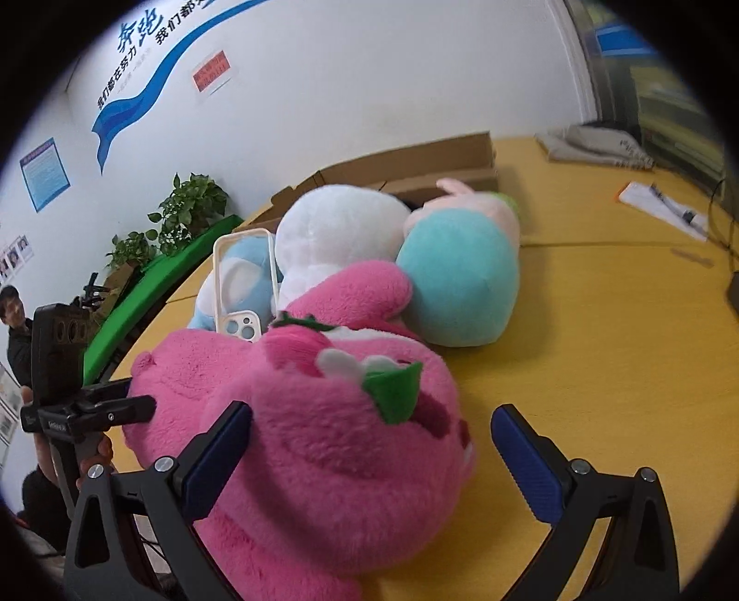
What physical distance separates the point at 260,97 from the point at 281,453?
1.314 m

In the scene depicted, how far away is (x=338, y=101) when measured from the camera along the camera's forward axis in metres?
0.837

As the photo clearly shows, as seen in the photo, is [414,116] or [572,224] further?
[414,116]

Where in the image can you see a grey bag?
[596, 144]

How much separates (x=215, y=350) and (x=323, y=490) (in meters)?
0.157

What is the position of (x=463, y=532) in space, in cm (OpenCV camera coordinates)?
(5.4, 12.4, 12.6)

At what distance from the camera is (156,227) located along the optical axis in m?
1.197

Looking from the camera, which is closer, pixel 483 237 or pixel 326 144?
pixel 483 237

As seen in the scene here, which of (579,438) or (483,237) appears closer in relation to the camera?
(579,438)

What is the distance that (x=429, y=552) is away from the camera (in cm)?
12.3

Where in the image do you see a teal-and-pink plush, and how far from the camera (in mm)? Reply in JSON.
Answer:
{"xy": [457, 287], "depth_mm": 178}

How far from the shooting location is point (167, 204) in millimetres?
1134

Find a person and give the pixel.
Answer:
(13, 332)

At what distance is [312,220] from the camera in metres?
0.268

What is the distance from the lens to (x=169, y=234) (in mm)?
1148

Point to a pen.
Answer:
[669,202]

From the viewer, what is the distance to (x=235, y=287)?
0.319 m

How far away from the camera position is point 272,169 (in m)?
1.110

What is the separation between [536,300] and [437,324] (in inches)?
4.63

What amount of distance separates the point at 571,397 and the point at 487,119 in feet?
3.266

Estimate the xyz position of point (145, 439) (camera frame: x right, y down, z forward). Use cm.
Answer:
(-16.4, 8.7, 14.4)
